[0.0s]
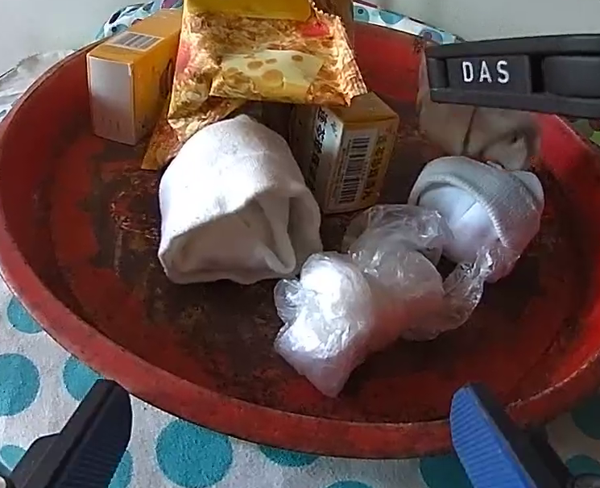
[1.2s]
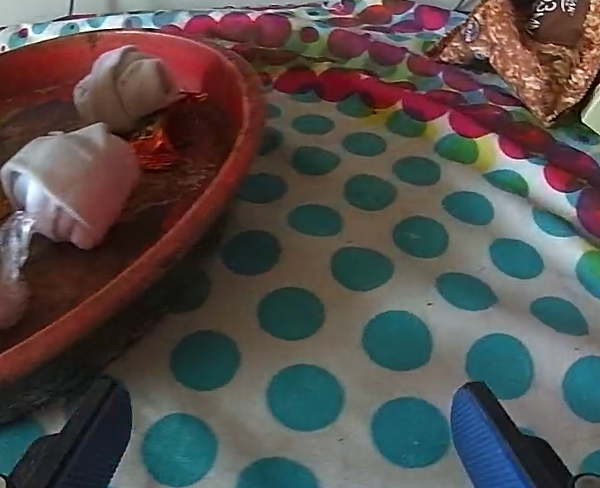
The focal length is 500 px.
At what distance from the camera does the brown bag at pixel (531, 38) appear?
11.3 inches
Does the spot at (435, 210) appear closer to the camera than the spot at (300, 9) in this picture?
yep
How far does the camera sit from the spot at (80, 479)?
3.0 inches
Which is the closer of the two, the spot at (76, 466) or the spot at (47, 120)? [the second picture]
the spot at (76, 466)
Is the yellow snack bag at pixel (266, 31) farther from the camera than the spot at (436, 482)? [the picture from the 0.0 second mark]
yep
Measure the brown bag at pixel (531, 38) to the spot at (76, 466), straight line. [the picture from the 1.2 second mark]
13.3 inches
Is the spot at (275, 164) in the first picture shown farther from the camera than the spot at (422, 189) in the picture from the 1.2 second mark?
nope
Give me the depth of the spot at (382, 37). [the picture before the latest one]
13.7 inches
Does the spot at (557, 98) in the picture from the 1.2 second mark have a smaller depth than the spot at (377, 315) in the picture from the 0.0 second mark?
nope
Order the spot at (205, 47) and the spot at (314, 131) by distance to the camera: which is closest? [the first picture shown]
the spot at (205, 47)
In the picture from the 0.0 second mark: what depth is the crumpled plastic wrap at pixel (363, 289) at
6.1 inches
